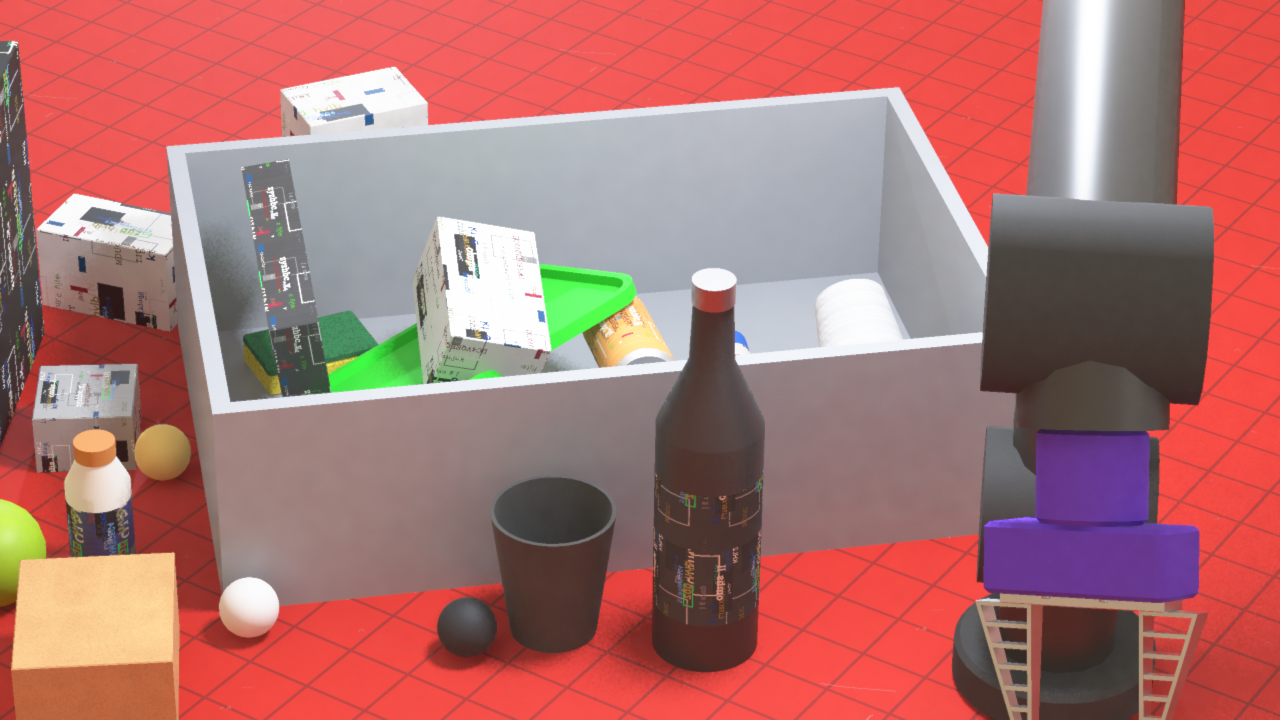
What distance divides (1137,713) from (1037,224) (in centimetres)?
69.4

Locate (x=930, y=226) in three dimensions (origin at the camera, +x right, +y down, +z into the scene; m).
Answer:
(0.230, -0.105, 2.812)

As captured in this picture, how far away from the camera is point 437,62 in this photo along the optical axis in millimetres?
3325

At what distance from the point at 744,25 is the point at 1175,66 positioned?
138.5cm

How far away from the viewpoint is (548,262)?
2931 millimetres

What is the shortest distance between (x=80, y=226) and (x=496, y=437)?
0.533m

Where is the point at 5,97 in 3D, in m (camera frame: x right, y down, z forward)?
(-0.486, -0.201, 2.726)

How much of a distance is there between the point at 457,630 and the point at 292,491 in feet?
0.511

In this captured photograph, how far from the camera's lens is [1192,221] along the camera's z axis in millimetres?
1890

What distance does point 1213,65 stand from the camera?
10.954 ft

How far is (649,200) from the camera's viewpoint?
9.576ft

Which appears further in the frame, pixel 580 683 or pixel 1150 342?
pixel 580 683

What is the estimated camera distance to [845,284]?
2.695 meters

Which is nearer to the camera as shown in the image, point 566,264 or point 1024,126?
point 566,264

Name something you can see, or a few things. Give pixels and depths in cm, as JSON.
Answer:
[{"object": "ball", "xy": [162, 452], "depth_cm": 269.6}]

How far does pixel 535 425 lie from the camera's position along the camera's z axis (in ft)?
8.355

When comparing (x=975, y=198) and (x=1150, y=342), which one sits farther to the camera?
(x=975, y=198)

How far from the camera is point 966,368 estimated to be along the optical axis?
8.508ft
